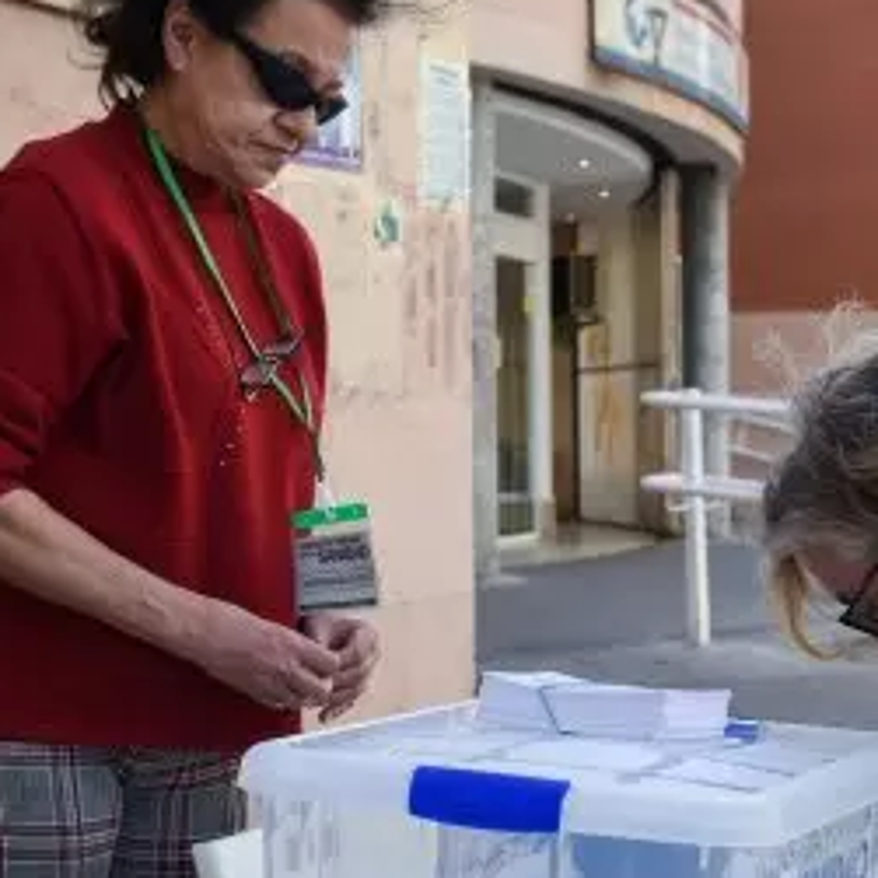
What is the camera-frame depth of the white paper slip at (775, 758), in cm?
162.2
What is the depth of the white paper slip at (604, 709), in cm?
169.8
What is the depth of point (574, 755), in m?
1.569
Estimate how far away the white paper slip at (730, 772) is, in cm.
151.3
